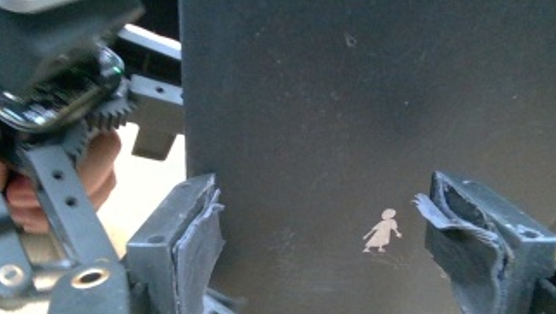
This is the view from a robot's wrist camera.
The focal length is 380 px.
<question>Depth to the spot at column 360, row 118, please. I need it in centimeters. Leave out the unit.</question>
<answer>12.0</answer>
<question>Range to the spot at column 434, row 85? I need it in centimeters. Leave out the unit.</question>
<answer>11.6</answer>
<question>Distance of the spot at column 25, row 171 from the lens? I need it in centimeters. Leave out the unit.</question>
<answer>13.3</answer>
